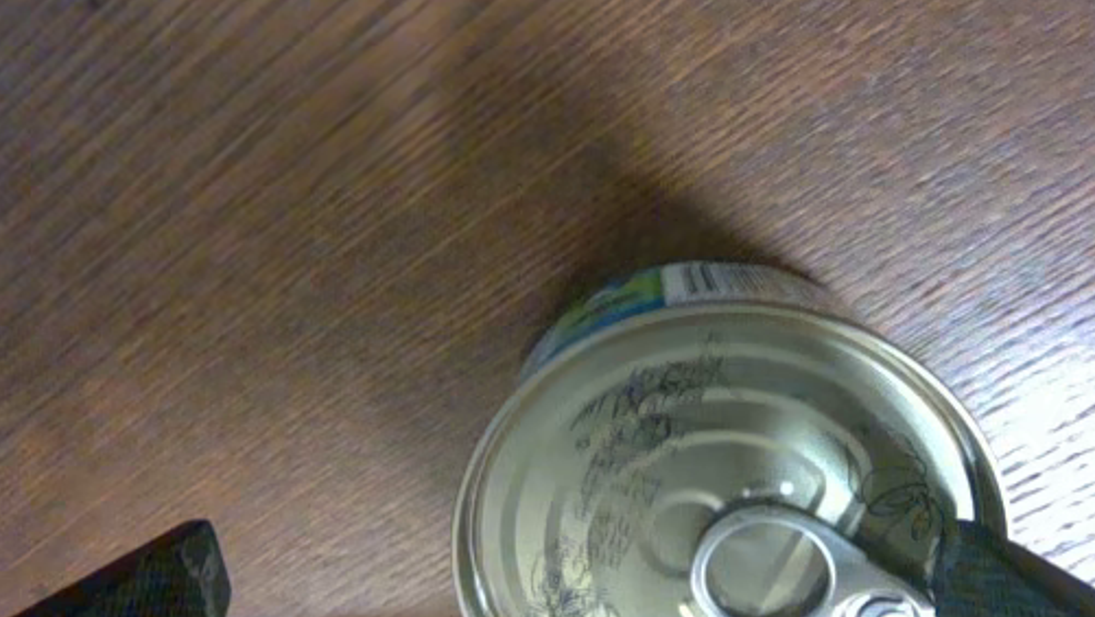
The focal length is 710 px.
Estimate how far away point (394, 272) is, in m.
0.127
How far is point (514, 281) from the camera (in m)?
0.125
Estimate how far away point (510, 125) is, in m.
0.119
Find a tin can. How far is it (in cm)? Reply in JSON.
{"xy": [733, 464], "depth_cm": 9.5}
